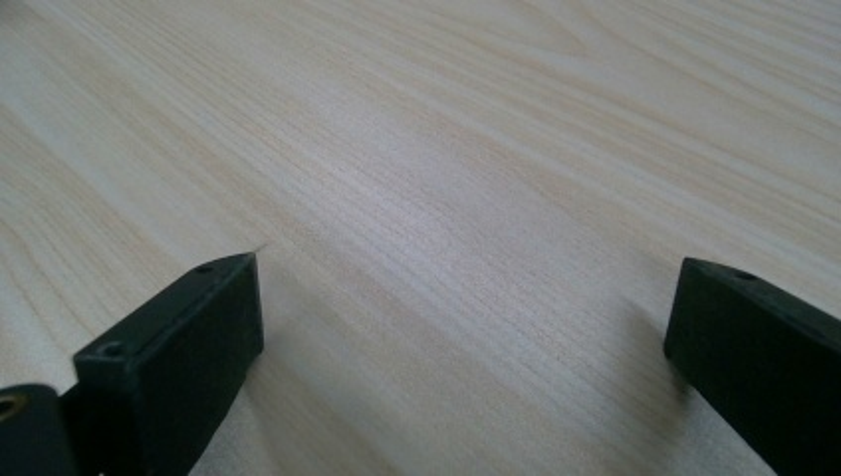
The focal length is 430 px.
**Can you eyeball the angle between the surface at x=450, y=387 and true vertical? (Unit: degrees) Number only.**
90

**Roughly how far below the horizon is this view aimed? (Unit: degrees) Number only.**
63

